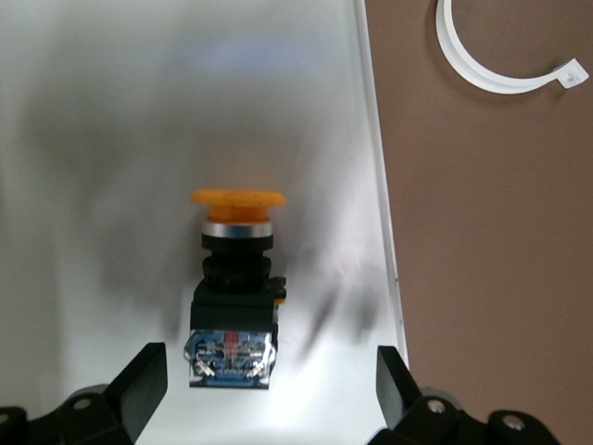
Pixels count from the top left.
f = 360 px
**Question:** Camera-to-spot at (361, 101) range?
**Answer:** about 16.7 centimetres

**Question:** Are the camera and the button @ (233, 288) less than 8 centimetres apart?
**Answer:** nope

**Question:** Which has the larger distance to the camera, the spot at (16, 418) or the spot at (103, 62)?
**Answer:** the spot at (103, 62)

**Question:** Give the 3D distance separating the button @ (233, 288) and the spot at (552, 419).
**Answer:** about 43.9 centimetres

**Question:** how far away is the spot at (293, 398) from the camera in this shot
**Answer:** about 17.4 centimetres

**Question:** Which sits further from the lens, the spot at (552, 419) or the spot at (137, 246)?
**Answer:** the spot at (552, 419)

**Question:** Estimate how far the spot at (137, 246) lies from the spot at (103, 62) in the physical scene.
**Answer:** about 8.6 centimetres

